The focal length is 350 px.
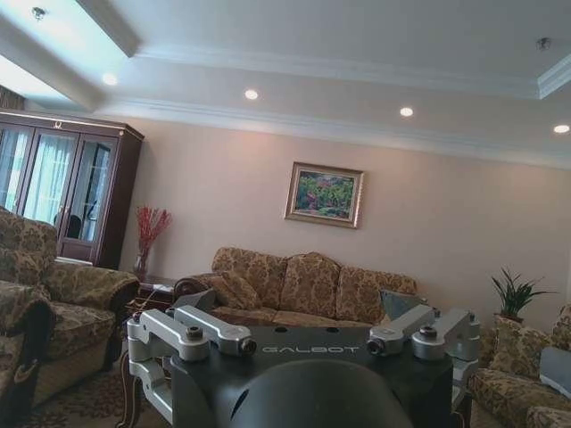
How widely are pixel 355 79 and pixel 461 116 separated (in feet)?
3.957

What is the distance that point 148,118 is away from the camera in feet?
13.548

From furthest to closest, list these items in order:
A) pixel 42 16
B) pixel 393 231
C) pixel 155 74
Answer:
pixel 393 231
pixel 155 74
pixel 42 16

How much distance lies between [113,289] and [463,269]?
3.312 meters

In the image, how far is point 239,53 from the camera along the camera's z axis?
3.012 metres

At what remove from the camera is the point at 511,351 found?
224.7 cm

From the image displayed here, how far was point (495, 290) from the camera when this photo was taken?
11.801 ft

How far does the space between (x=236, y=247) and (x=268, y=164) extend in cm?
99.7

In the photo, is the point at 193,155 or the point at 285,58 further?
the point at 193,155

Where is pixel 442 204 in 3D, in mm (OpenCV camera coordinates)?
(1740, -128, 3746)

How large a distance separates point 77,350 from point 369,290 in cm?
245.6

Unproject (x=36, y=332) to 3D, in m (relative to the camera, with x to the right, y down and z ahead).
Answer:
(-1.181, 0.558, 1.667)

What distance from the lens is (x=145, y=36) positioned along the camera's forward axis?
295.6 centimetres

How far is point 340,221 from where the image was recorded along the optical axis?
3.807m

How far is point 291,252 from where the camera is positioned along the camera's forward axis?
3819mm

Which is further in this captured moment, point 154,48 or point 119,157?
point 119,157

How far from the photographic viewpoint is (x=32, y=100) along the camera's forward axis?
4128 millimetres

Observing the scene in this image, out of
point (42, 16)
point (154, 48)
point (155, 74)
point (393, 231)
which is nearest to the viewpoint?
point (42, 16)

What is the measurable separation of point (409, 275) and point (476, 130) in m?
1.667

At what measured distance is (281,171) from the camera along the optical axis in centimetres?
392.7

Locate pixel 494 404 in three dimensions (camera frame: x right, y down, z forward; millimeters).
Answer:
(1206, 1063, 1954)

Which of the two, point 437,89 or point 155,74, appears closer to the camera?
point 437,89

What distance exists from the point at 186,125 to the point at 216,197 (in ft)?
3.085
